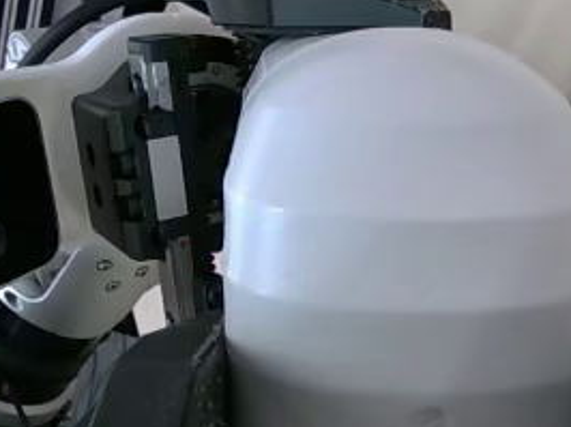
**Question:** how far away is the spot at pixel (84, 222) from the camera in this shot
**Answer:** About 8.7in

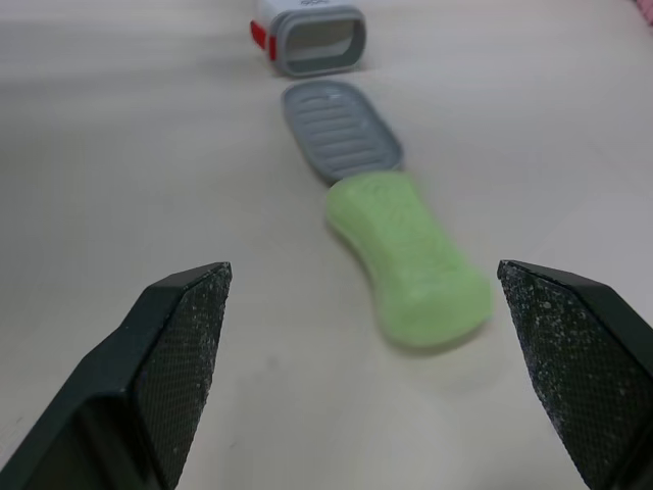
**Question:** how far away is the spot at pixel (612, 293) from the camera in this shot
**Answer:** About 2.9in

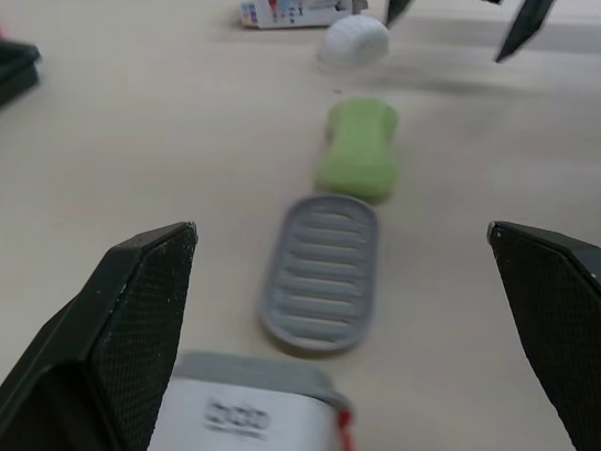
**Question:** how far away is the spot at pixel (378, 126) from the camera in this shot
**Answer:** About 11.5in

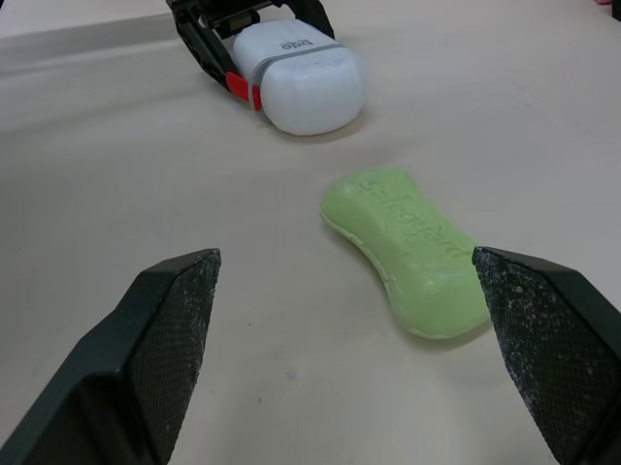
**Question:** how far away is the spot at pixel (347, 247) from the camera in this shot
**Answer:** About 7.2in

